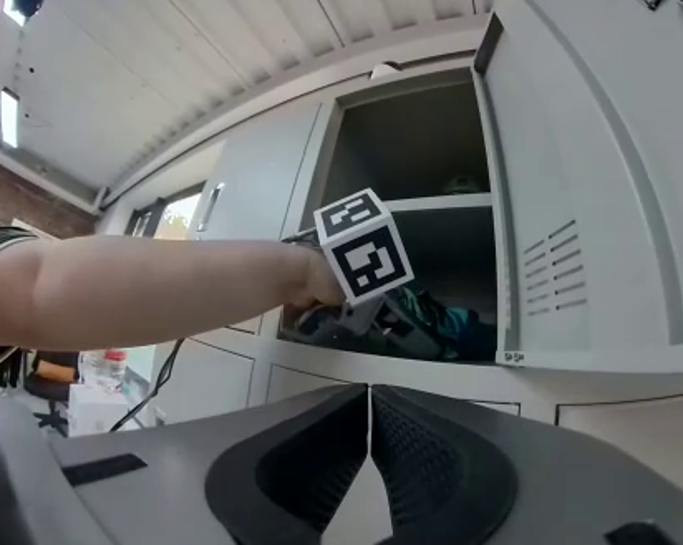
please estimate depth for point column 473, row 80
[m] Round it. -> Around 0.30 m.
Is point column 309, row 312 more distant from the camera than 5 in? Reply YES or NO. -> YES
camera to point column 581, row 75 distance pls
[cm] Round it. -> Close to 9 cm.
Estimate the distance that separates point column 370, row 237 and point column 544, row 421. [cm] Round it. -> Looks like 22 cm.
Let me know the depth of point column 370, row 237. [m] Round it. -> Close to 0.21 m.
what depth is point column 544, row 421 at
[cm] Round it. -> Roughly 15 cm from the viewpoint.
